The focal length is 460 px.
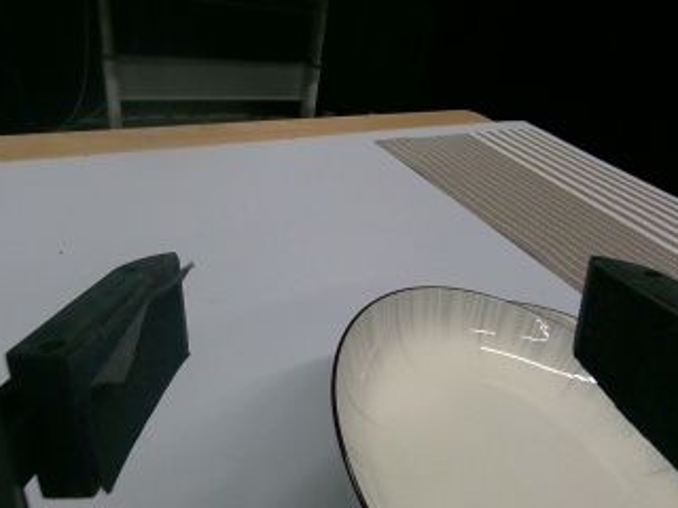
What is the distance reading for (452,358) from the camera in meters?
0.238

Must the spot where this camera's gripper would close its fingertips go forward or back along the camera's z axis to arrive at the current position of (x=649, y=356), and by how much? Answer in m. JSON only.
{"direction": "back", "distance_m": 0.037}

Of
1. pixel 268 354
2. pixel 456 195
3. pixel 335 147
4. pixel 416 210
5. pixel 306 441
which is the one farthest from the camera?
pixel 335 147

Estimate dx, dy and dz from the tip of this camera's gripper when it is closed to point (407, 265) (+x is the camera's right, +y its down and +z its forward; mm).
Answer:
(42, 1, 228)

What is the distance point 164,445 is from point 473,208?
331 mm

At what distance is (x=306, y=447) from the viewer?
0.696ft

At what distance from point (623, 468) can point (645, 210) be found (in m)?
0.370

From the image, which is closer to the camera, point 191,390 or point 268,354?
point 191,390

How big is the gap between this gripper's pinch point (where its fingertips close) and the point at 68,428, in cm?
7.1

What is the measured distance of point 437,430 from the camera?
8.42 inches

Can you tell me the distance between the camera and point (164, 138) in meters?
0.463

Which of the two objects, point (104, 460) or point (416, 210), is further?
point (416, 210)

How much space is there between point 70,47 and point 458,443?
1.728 metres

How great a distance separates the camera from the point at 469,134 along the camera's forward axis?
59.4cm

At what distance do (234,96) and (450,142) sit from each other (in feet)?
4.561

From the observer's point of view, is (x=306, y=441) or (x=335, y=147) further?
(x=335, y=147)

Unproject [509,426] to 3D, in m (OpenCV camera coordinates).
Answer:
(0.085, 0.086, 0.228)

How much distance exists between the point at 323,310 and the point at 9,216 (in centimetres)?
22.2

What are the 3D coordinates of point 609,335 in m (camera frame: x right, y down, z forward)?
(0.050, 0.015, 0.085)

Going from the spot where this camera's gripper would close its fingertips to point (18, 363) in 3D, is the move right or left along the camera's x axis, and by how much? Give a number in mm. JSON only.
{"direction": "left", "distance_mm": 50}

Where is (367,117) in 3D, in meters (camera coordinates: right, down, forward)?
(0.038, -0.182, 0.612)

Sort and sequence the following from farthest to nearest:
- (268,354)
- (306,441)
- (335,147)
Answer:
(335,147), (268,354), (306,441)

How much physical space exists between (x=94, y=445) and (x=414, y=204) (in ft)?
1.242

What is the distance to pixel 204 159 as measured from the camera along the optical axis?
42.3 cm

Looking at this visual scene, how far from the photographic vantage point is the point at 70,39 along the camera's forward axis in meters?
1.452

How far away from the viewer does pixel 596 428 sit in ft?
0.758

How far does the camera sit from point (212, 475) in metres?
0.195
